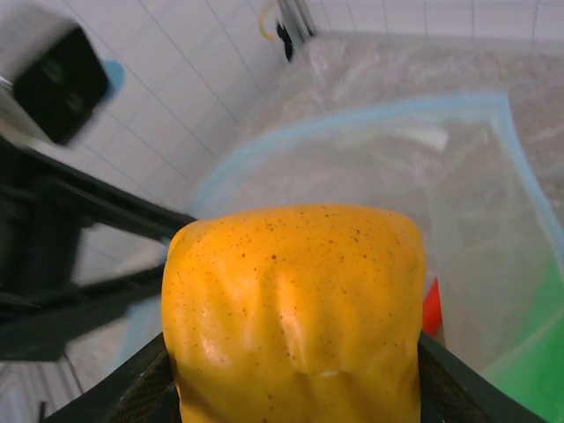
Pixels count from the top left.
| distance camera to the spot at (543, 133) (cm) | 37.5 |
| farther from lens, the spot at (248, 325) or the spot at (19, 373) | spot at (19, 373) |
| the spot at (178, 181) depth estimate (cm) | 66.9 |
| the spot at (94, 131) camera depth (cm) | 53.5 |
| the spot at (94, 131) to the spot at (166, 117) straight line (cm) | 12.2 |
